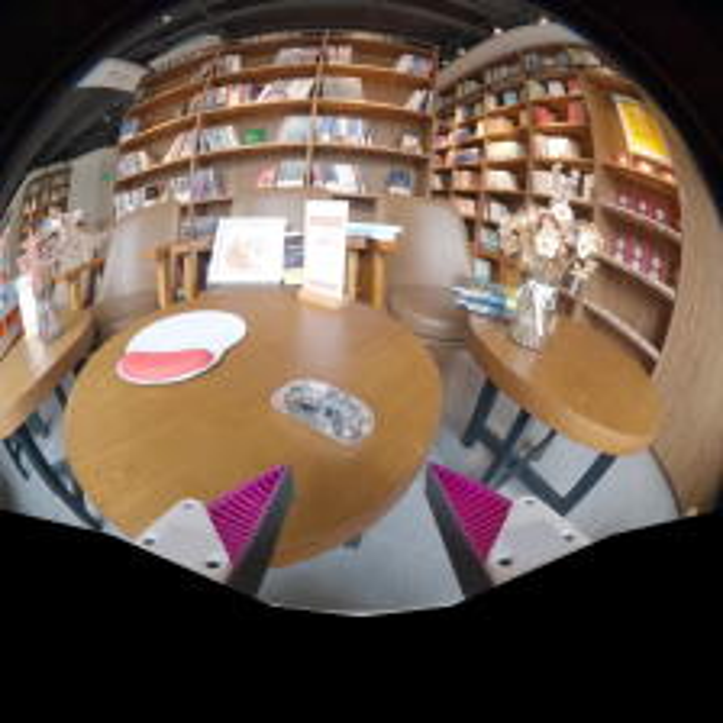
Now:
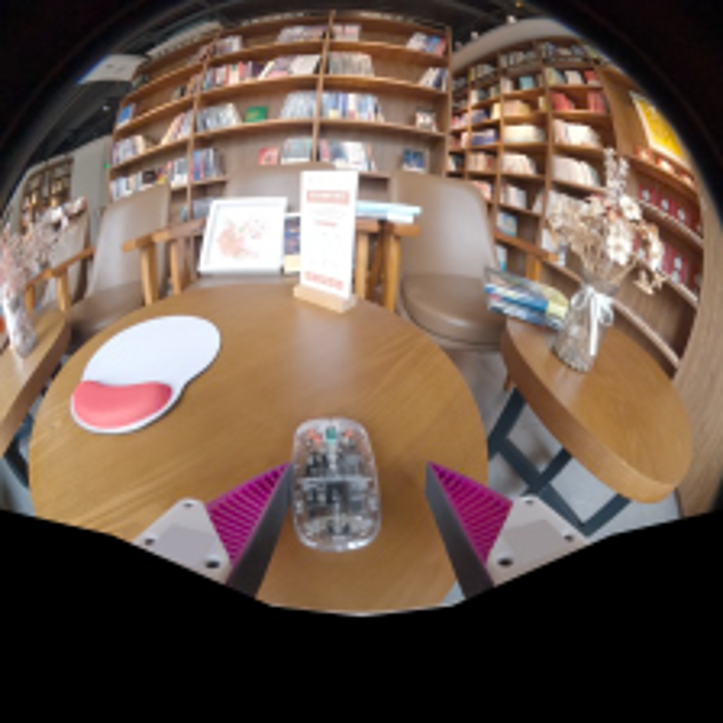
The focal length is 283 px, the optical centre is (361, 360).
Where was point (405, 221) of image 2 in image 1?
[388, 239]
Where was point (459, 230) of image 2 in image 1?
[439, 246]
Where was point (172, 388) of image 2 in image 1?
[213, 353]
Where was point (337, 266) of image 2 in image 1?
[332, 273]
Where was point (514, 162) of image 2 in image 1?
[497, 179]
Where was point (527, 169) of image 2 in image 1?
[509, 184]
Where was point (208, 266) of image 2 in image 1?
[216, 277]
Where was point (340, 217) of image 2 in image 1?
[335, 236]
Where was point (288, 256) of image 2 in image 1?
[288, 270]
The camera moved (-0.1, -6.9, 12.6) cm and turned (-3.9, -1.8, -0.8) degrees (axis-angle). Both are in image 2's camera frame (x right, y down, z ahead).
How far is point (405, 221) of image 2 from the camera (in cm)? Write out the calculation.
In image 1: (388, 239)
Lens distortion: too large to triangulate
Estimated depth: about 69.0 cm
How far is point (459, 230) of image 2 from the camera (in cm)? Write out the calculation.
In image 1: (439, 246)
Lens distortion: too large to triangulate
Estimated depth: about 101.5 cm
